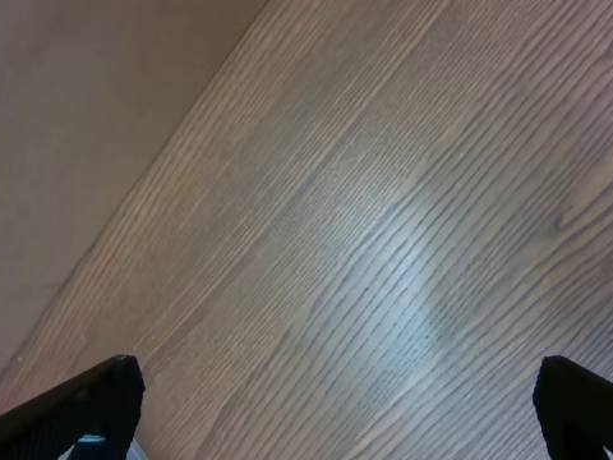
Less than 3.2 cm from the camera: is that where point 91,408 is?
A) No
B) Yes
A) No
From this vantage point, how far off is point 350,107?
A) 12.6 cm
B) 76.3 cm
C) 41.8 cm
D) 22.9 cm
C) 41.8 cm
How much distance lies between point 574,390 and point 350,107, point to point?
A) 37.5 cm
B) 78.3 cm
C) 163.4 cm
A) 37.5 cm
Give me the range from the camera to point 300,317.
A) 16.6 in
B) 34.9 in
A) 16.6 in
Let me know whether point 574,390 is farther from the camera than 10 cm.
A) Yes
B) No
B) No
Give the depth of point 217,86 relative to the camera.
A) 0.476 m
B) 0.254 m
A) 0.476 m
